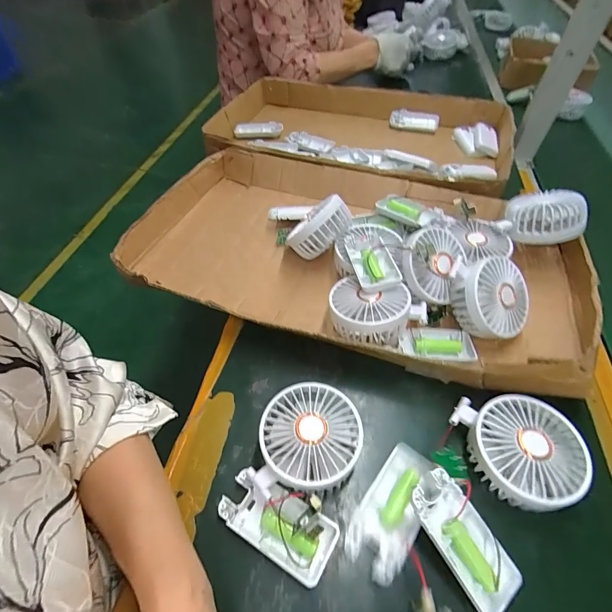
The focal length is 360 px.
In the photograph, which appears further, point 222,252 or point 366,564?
point 222,252

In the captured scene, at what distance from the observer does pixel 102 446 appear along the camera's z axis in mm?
266

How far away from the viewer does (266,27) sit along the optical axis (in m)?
0.773

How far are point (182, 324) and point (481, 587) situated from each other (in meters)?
1.313

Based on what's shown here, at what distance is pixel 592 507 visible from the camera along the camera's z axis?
30.4cm

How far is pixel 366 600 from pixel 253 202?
525 mm

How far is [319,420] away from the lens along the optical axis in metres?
0.306

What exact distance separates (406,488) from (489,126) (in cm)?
69.4

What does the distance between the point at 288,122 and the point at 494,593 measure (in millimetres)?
872

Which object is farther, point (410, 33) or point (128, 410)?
point (410, 33)

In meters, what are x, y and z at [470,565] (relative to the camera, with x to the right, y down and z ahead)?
(0.119, 0.189, 0.261)

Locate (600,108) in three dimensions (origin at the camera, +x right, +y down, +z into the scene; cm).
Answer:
(99.5, -66.7, 121.5)

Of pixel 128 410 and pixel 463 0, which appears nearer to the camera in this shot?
pixel 128 410

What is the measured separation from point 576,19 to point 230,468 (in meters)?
0.790

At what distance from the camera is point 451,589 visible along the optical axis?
0.271 m

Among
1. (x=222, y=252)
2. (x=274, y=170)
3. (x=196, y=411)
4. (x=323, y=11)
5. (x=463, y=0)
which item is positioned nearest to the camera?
(x=196, y=411)

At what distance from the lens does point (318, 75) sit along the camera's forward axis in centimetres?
79.9

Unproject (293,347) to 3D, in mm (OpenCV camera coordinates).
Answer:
(-14, 46, 398)

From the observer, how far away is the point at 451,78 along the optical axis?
1.052 meters

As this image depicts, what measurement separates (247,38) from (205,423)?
903mm

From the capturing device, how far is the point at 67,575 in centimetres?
16.6

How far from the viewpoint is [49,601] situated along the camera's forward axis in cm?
16.1

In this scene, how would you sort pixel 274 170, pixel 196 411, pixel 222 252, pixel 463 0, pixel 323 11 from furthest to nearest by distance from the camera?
pixel 463 0 > pixel 323 11 > pixel 274 170 > pixel 222 252 > pixel 196 411
